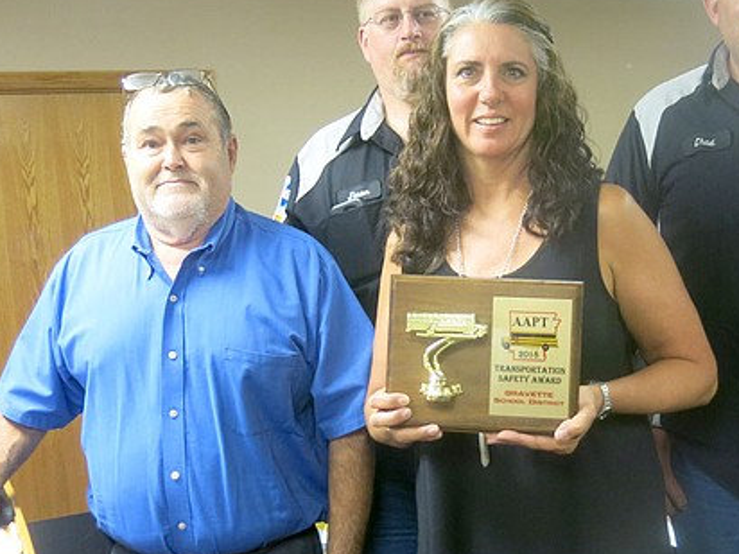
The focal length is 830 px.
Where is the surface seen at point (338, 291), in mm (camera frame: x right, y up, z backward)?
(-36, -17, -981)

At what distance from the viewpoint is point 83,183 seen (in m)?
1.20

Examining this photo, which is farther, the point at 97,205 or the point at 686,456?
the point at 97,205

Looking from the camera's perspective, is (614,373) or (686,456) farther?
(686,456)

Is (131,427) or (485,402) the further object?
(131,427)

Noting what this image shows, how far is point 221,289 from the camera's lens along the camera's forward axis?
963 mm

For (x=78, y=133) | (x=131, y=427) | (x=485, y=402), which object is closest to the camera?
(x=485, y=402)

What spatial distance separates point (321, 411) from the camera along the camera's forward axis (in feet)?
3.21

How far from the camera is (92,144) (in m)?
1.18

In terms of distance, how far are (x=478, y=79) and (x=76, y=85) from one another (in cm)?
53

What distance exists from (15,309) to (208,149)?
514mm

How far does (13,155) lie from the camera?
3.96 feet

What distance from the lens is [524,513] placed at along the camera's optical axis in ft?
2.83

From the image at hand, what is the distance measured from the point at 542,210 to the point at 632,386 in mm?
201

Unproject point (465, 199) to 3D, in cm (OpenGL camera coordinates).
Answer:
(10, 8, -89)

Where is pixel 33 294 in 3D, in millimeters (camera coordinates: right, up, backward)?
(-490, -27, -1273)

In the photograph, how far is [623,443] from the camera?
869 mm

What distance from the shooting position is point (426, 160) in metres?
0.89

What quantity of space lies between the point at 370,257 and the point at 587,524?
42 centimetres

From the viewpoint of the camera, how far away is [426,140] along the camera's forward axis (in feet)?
2.92

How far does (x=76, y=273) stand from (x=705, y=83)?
2.54ft

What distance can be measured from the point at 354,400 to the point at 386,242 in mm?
187

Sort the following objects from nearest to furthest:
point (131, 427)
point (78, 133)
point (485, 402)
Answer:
point (485, 402), point (131, 427), point (78, 133)
